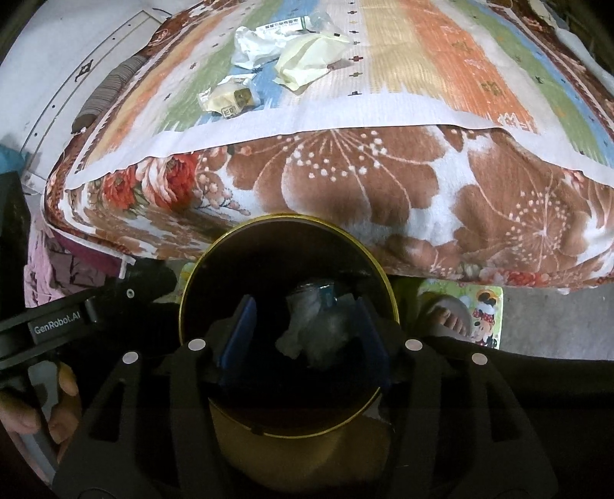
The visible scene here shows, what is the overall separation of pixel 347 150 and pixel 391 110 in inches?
2.40

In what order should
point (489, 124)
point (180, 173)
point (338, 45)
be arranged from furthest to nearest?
point (180, 173)
point (338, 45)
point (489, 124)

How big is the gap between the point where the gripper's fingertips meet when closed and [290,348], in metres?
0.331

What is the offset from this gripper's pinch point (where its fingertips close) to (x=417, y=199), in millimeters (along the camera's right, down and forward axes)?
(101, -76, 65)

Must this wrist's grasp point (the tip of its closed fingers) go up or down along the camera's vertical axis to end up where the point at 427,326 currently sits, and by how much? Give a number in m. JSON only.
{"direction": "down", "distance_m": 0.119}

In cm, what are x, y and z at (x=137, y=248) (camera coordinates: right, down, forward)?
(-51.7, 1.7, 59.5)

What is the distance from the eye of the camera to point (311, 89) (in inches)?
8.97

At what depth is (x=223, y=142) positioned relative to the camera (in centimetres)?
23.5

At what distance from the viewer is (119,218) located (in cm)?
36.1

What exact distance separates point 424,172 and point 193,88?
38.4 centimetres

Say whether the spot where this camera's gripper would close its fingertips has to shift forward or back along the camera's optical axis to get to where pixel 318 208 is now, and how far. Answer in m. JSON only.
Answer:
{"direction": "forward", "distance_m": 0.103}

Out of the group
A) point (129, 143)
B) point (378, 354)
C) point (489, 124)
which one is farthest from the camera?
point (129, 143)

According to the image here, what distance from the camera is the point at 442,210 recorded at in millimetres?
194

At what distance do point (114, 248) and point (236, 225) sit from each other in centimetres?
62.8

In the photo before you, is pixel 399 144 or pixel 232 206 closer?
pixel 399 144

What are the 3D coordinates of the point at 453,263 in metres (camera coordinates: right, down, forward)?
(0.192, 0.027, 0.260)

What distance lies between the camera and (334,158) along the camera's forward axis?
20.0 centimetres

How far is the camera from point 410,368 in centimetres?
6.4

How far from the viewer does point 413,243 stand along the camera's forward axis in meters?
0.237

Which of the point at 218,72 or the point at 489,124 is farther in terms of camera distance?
the point at 218,72

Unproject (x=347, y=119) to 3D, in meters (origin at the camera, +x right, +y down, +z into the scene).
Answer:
(0.039, -0.114, 0.197)

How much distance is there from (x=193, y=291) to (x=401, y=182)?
0.263 m

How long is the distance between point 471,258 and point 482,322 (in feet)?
0.853

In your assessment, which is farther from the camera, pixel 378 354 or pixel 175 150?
pixel 175 150

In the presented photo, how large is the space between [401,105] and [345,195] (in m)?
0.106

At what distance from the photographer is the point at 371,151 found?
19.0 centimetres

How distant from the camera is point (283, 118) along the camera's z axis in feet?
0.723
